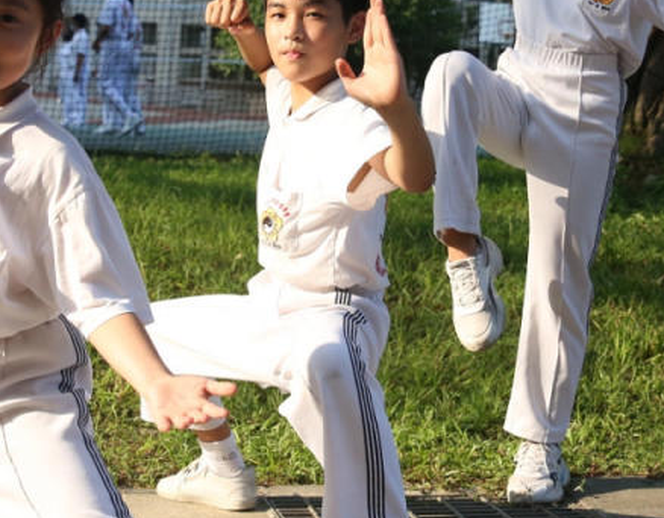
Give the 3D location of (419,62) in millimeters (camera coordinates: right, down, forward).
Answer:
(1461, -3303, 21576)

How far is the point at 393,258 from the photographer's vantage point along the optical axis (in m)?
6.60

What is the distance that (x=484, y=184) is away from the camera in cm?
950

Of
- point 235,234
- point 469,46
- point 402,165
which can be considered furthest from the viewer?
point 469,46

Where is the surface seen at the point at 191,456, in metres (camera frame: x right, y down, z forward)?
(-0.48, 0.68, 4.42)

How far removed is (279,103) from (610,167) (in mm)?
1264

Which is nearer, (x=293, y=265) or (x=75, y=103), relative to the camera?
(x=293, y=265)

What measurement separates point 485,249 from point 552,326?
1.27 feet

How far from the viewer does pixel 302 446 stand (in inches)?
181

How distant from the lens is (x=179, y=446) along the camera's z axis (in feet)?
14.6

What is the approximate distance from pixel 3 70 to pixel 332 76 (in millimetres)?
1188

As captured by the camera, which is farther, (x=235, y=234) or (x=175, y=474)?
(x=235, y=234)

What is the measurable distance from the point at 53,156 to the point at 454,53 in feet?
6.25

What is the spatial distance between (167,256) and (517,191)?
11.3 feet

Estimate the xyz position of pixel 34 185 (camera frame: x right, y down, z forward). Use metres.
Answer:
(-0.56, -0.14, 2.40)

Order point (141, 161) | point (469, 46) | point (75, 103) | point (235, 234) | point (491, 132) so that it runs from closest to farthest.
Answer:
point (491, 132) < point (235, 234) < point (141, 161) < point (469, 46) < point (75, 103)

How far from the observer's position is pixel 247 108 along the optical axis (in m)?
16.8

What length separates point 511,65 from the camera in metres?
4.36

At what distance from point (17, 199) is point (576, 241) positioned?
7.57 feet

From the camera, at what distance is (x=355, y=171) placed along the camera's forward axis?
320cm

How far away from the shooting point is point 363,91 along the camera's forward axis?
9.16 feet

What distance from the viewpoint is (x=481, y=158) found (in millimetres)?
12651

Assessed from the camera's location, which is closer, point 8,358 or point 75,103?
point 8,358
